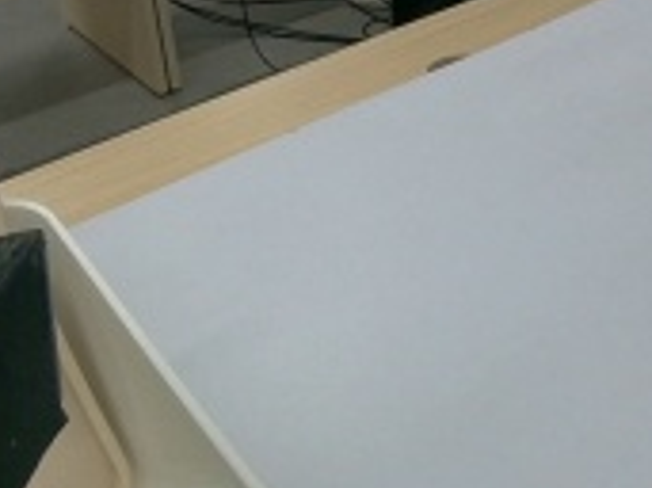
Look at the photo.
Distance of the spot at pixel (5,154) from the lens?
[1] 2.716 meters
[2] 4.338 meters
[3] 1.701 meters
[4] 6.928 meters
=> 3
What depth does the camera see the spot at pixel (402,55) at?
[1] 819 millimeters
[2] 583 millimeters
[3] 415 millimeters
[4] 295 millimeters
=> 2
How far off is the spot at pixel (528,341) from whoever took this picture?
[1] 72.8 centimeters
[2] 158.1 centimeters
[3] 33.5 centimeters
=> 3
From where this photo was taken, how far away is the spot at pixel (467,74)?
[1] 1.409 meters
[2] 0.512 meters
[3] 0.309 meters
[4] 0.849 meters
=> 2
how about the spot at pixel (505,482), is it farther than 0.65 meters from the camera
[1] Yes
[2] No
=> 2
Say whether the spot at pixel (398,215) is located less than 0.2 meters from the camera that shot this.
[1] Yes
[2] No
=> 2
